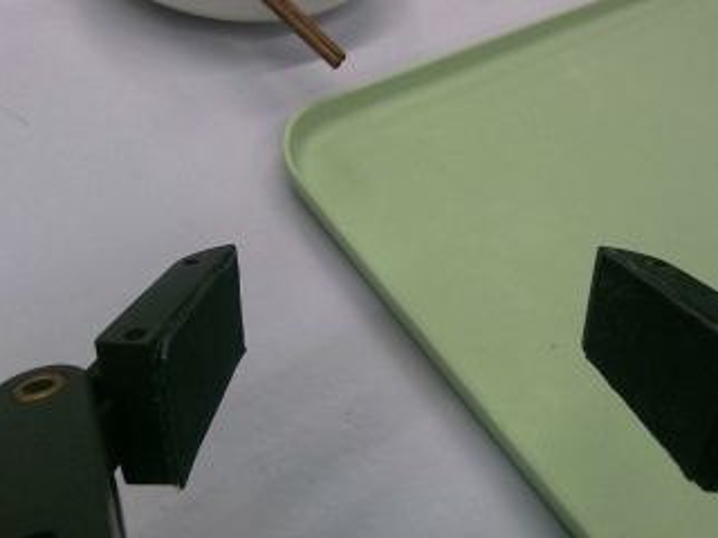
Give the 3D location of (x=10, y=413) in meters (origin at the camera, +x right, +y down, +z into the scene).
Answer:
(-0.044, 0.018, 0.061)

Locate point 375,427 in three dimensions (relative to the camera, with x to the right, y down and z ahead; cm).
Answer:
(0.6, 5.2, 15.9)

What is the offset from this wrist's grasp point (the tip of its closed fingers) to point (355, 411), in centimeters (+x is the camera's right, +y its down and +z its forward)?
(-1.3, 4.5, 4.9)

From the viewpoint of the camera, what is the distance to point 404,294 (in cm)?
18.3

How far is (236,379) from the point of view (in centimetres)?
16.2

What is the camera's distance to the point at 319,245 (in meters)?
0.193

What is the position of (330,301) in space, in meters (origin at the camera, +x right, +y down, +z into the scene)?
(-0.010, 0.012, 0.181)

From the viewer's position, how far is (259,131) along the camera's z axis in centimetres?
22.2

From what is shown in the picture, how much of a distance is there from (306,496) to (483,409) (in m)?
0.062

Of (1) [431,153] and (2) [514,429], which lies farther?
(1) [431,153]

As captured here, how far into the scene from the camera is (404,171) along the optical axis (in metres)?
0.216

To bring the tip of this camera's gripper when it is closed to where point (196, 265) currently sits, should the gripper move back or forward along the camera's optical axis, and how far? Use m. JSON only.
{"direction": "back", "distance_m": 0.021}

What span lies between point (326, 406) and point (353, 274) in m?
0.052

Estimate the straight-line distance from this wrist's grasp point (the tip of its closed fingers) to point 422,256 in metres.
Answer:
0.083

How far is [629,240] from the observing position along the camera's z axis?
0.704 ft

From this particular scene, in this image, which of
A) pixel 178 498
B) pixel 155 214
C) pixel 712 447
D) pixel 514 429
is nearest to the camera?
pixel 712 447

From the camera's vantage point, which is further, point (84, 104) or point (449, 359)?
point (84, 104)

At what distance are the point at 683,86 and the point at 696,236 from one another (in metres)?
0.120

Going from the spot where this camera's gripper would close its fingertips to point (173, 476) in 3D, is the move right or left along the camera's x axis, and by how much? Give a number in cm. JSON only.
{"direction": "left", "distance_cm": 3.8}

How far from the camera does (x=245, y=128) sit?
22.1 cm

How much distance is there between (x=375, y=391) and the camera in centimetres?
16.5

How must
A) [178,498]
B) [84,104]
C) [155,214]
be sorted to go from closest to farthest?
[178,498] < [155,214] < [84,104]

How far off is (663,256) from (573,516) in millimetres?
126

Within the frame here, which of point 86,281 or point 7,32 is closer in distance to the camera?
point 86,281

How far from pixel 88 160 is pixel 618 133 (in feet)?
0.835

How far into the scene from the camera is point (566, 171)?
0.760ft

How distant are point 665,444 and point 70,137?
0.750ft
